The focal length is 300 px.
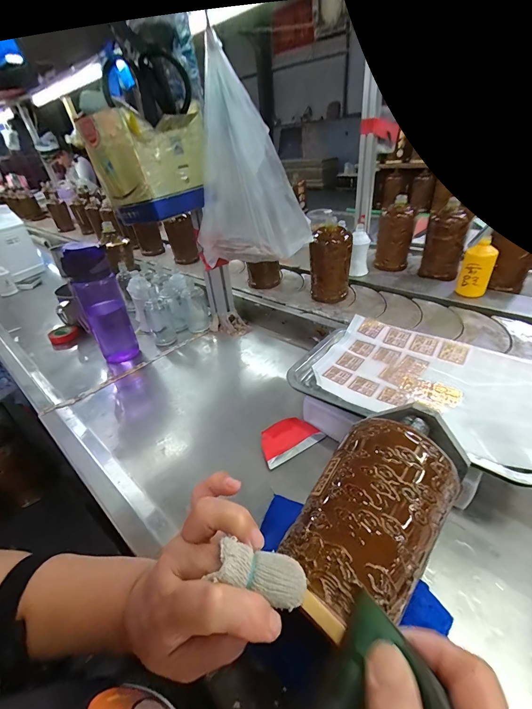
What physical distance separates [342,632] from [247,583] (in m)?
0.060

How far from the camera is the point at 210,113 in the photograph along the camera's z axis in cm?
45.5

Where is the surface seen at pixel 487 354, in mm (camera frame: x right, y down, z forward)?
(327, 0, 445)

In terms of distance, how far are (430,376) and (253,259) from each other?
1.155 ft

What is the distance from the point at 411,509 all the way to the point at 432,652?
0.237ft

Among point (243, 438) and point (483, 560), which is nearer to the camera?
point (483, 560)

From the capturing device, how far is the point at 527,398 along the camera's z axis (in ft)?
1.232

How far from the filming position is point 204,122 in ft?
1.476

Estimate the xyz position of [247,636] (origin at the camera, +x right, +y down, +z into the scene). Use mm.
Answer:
(-9, 144, 154)

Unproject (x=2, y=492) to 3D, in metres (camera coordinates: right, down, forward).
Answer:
(-0.646, 0.338, 0.741)

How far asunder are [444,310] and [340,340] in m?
0.285

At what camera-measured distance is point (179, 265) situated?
1020 mm

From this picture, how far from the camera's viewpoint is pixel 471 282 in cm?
63.1

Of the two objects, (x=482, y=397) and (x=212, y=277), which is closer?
(x=482, y=397)

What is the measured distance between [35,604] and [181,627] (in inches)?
5.90

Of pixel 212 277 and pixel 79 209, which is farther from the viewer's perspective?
pixel 79 209

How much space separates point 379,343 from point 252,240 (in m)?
0.283

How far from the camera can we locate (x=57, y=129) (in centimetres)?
205.3

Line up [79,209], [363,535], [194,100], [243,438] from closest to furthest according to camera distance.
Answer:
[363,535]
[194,100]
[243,438]
[79,209]

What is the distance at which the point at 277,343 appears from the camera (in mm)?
668

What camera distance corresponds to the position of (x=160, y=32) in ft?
1.382

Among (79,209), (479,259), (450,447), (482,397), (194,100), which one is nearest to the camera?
(450,447)

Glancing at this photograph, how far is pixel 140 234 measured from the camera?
1171 mm
